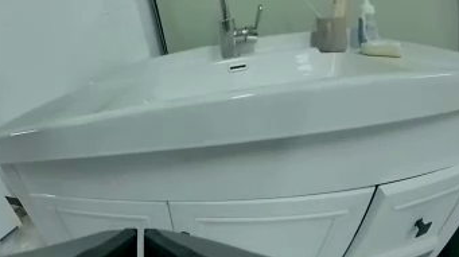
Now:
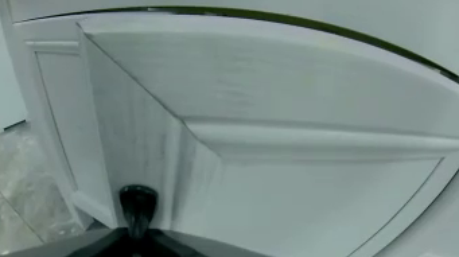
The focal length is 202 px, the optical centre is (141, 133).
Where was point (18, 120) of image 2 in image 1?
[11, 228]
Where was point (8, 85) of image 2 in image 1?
out of view
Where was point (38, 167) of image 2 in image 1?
out of view
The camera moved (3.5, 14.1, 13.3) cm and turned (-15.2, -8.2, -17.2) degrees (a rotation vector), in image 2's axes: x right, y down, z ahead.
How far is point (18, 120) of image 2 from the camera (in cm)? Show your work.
In image 1: (11, 228)
Lens distortion: too large to triangulate
Depth: about 130.4 cm
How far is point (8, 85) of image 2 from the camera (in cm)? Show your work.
In image 1: out of view, so can't triangulate
Depth: about 117.1 cm
